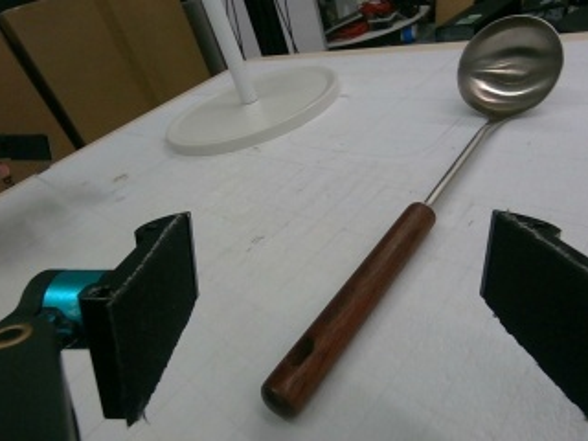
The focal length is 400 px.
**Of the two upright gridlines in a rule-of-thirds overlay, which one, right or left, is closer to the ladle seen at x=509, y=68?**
Right

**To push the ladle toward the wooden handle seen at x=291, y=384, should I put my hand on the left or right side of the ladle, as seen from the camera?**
Right

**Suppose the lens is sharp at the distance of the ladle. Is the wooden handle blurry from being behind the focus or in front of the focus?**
In front of the focus

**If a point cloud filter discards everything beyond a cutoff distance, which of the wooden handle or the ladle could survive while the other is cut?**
The wooden handle

